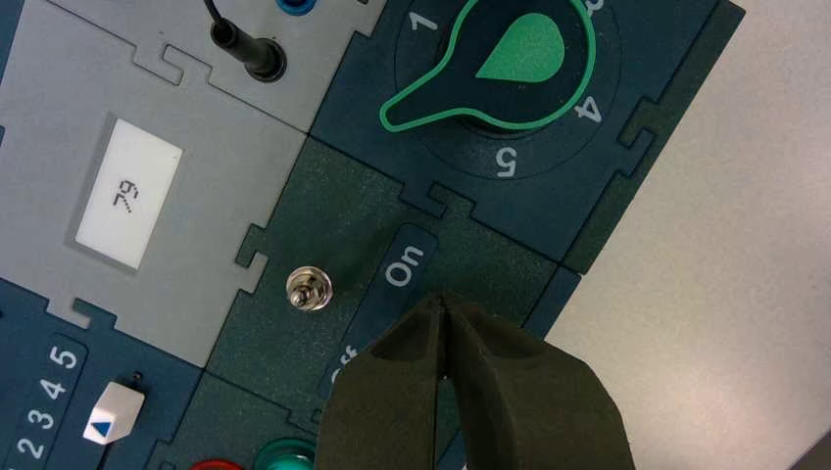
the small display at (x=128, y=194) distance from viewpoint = 15.2 centimeters
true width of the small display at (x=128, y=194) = 2.6 centimeters
